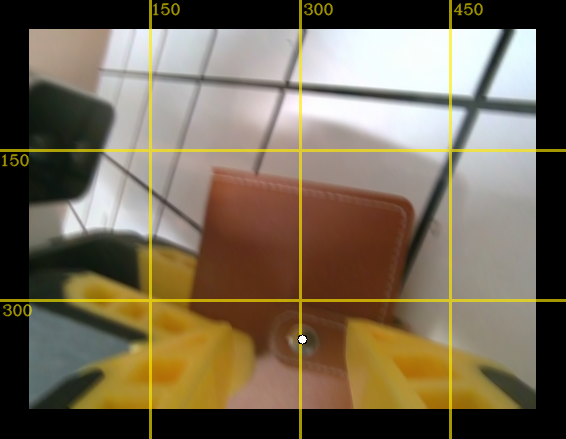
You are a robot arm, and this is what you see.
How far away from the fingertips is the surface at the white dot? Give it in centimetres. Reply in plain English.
Around 1.3 cm, I'd say.
